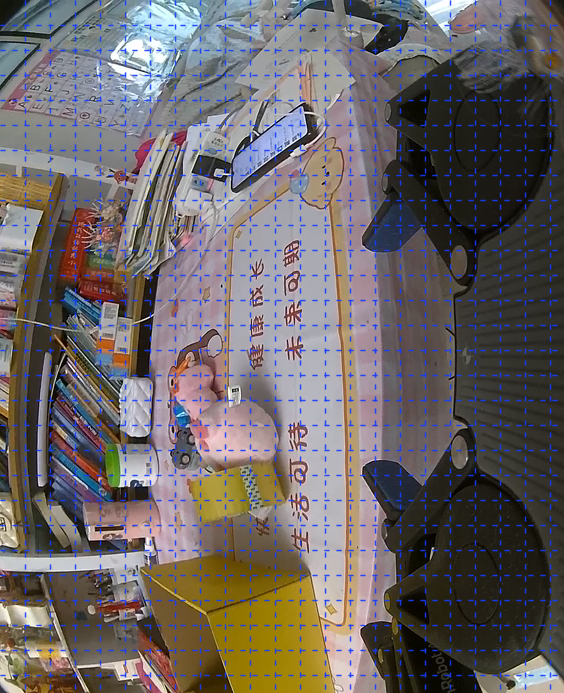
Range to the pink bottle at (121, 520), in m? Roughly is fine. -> 0.54
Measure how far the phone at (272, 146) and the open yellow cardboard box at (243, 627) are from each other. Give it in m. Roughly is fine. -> 0.55
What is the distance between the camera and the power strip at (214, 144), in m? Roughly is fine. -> 0.49
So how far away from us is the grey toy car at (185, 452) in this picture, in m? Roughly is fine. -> 0.42
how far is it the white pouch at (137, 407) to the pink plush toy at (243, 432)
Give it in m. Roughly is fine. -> 0.42
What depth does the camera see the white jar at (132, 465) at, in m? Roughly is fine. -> 0.57
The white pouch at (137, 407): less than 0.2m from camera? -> Nope.
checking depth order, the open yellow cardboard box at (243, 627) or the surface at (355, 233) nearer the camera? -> open yellow cardboard box at (243, 627)
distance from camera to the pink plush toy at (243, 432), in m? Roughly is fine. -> 0.30
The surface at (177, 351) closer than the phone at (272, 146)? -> Nope.
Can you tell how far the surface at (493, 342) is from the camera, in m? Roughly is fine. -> 0.05
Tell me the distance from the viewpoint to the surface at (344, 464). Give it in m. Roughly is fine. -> 0.27
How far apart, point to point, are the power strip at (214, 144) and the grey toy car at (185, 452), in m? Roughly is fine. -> 0.53
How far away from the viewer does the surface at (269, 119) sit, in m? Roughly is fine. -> 0.40
